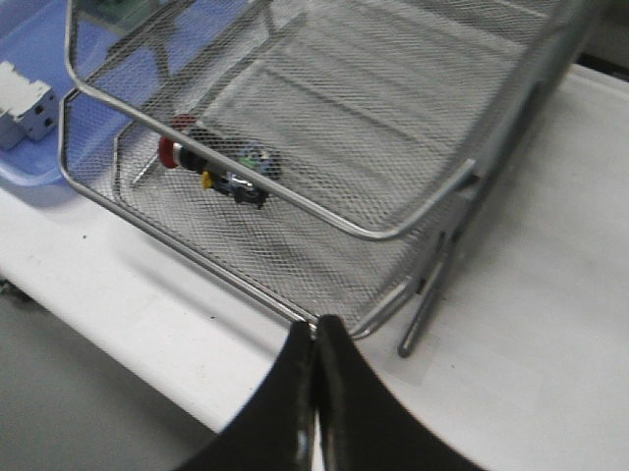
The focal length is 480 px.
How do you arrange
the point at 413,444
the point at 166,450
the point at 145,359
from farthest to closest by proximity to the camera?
1. the point at 166,450
2. the point at 145,359
3. the point at 413,444

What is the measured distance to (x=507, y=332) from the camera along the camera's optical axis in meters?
0.366

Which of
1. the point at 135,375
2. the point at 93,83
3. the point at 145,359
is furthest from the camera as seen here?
the point at 135,375

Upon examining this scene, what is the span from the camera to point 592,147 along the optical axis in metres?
0.449

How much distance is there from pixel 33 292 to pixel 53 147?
0.150 metres

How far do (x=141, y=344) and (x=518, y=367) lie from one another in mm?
280

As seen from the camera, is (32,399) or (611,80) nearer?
(611,80)

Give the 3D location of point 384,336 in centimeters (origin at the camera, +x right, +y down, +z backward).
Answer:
(5.6, 8.5, -36.8)

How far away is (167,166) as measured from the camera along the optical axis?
1.050ft

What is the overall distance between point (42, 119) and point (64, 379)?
2.787ft

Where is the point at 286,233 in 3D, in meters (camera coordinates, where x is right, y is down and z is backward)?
(-0.021, 0.007, -0.400)

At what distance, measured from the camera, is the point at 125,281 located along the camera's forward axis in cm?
39.9

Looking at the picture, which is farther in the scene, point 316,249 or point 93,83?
point 316,249

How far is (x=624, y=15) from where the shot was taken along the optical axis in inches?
17.21

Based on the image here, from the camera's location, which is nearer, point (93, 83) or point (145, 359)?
point (93, 83)

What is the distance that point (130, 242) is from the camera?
42.0cm

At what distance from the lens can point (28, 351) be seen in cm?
115.8

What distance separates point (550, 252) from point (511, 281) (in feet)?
0.145

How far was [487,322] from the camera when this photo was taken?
1.215 feet

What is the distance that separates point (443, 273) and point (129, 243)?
0.862 feet

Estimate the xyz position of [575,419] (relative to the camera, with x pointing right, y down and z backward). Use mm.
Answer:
(181, 134, -334)

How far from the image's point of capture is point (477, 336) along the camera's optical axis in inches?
14.38

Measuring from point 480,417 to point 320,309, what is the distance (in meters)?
0.132
